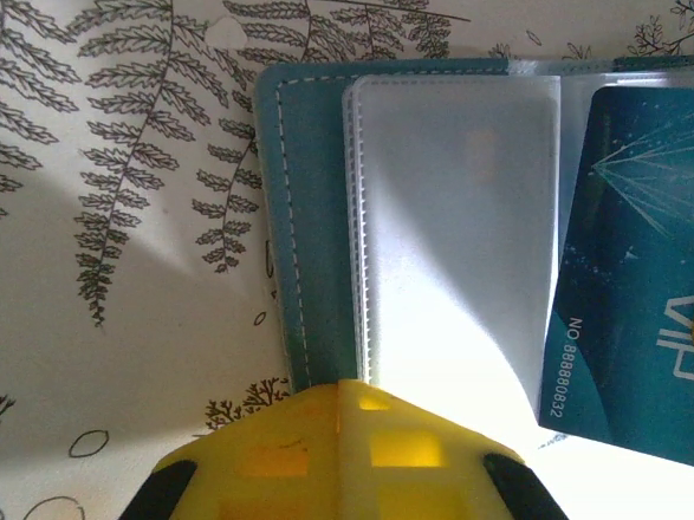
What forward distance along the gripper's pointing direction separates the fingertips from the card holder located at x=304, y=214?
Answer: 11 mm.
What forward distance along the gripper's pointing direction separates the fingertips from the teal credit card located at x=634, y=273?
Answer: 19 mm.
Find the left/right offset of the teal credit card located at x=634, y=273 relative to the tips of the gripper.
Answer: Right 66 mm.
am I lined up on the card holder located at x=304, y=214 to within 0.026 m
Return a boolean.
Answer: False
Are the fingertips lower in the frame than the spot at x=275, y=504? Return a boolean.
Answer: False.
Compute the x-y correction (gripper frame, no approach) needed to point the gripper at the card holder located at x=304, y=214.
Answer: Left 7 mm, up 37 mm.
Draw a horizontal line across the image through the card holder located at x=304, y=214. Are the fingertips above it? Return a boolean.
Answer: False.
